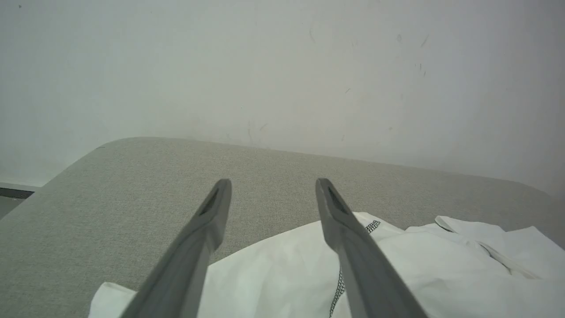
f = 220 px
From the spot at pixel (62, 264), how far is the spot at pixel (446, 285), in cm? Just the number.
Answer: 35.6
Please compare the spot at pixel (426, 123) and the spot at pixel (176, 164) and say which is nearer to the camera.
Answer: spot at pixel (176, 164)
how about the spot at pixel (446, 285), is it farther than 8 centimetres from the camera
True or false?
Answer: true
Does the camera see the spot at pixel (442, 154) at a greater distance than the spot at pixel (62, 264)? True or false?
Answer: true
Quick one: depth of the spot at pixel (114, 86), in cm? Just the number.
Answer: 53.2
Depth reading at the spot at pixel (118, 227), in cm? Just the number.
Answer: 24.0
